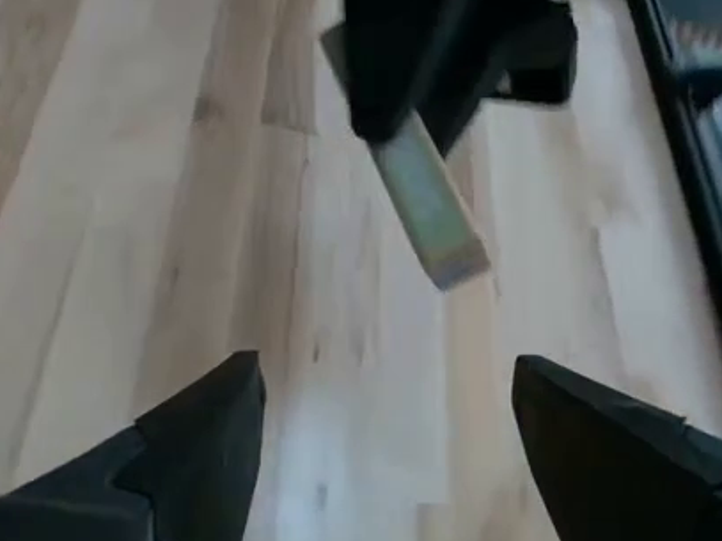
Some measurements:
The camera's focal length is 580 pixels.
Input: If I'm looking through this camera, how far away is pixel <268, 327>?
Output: 0.325 m.
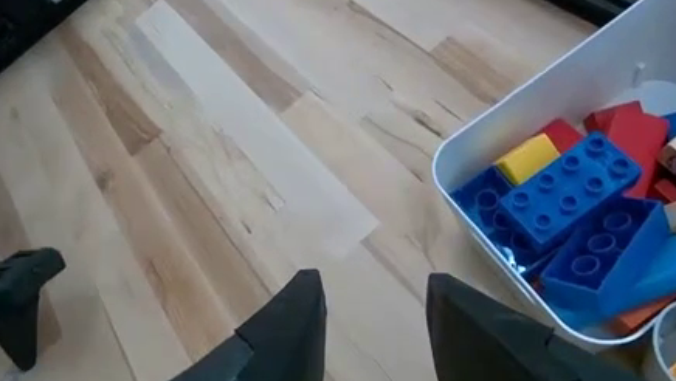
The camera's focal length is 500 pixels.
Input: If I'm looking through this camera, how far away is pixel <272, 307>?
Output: 0.085 m.
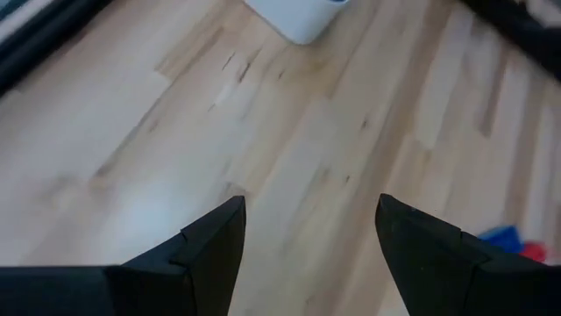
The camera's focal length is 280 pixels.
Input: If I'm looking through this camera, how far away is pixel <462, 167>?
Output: 0.388 m.
